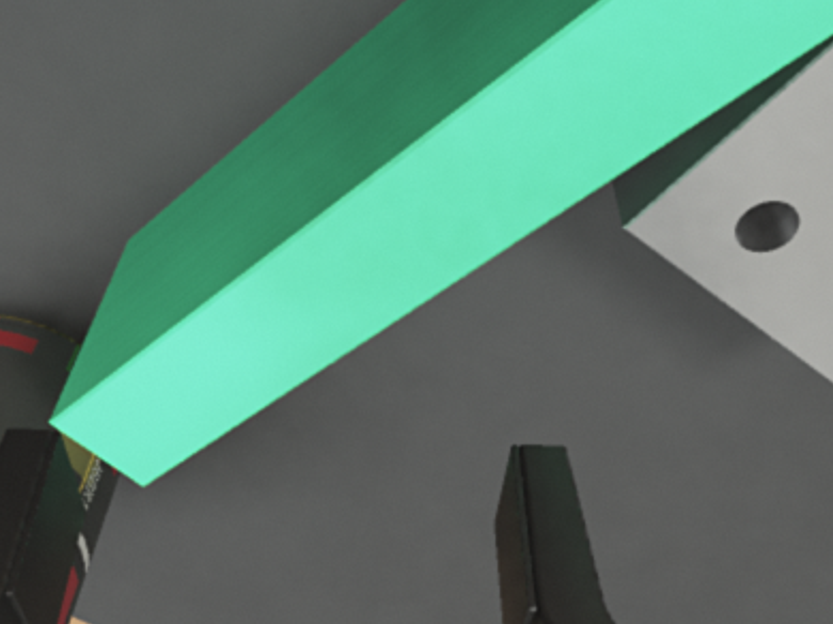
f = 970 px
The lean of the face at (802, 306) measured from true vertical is 90 degrees.
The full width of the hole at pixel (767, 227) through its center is 0.012 m.
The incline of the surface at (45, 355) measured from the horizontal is 90 degrees.
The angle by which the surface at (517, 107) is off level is 0 degrees.
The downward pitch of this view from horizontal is 51 degrees.
